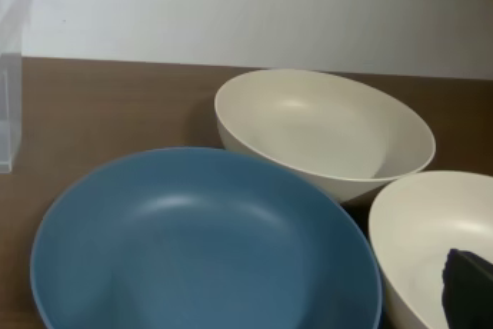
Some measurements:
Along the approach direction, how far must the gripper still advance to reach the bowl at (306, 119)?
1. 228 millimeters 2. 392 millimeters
2

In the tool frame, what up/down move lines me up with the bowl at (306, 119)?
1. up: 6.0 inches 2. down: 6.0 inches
2

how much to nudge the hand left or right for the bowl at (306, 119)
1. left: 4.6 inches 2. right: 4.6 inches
2

